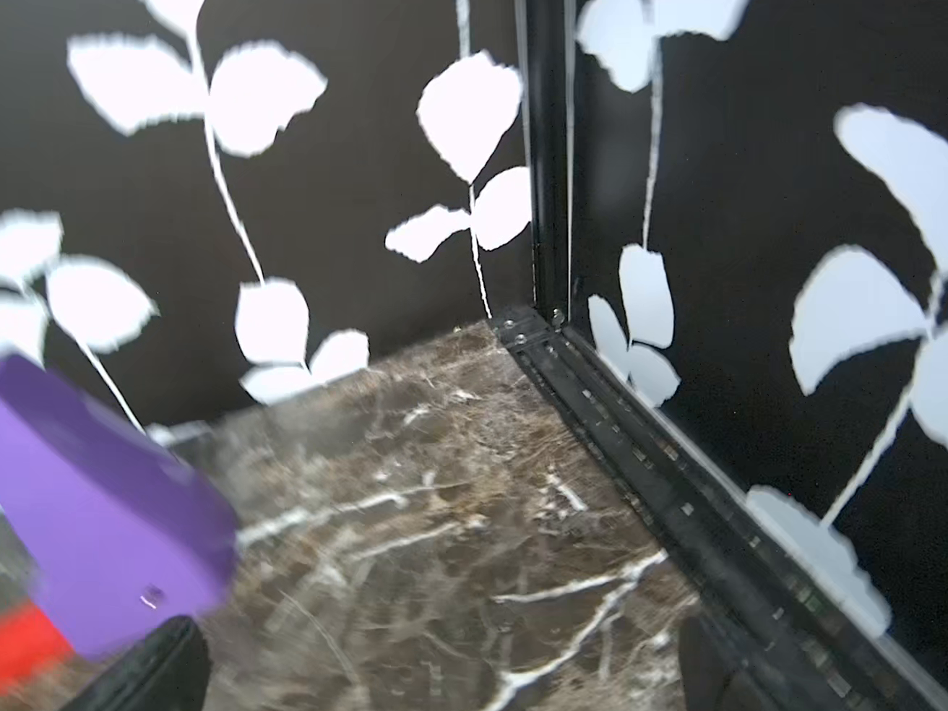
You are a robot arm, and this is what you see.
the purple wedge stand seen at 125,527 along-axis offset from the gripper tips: 0.16 metres.
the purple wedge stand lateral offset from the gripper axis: 0.20 metres to the left.
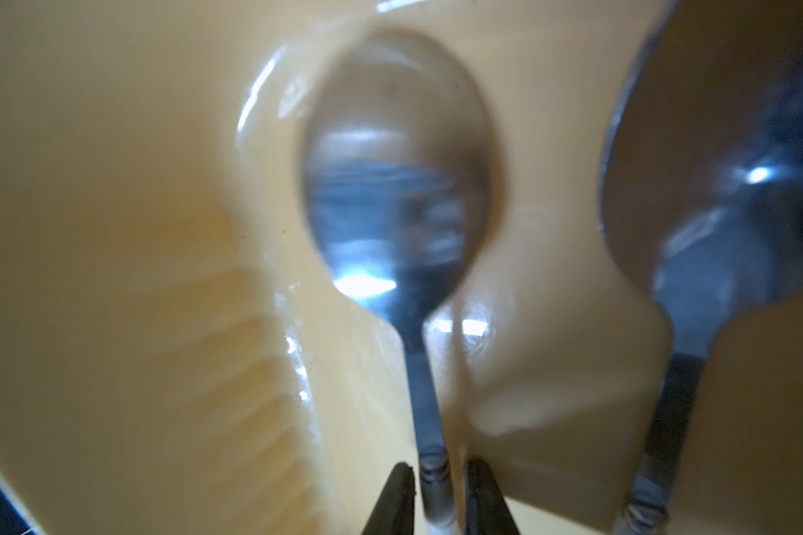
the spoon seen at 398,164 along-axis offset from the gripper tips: 0.01 metres.
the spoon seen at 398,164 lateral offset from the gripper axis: 0.01 metres to the left.
